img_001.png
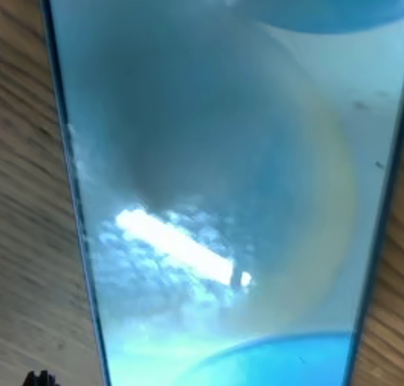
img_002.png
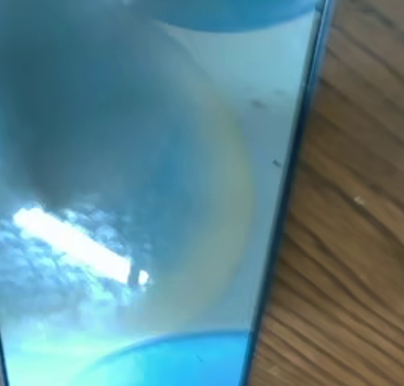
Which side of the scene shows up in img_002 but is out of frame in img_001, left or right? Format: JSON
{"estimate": "right"}
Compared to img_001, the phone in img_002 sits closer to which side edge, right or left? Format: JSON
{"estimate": "left"}
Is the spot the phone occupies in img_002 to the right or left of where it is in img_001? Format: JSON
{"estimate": "left"}
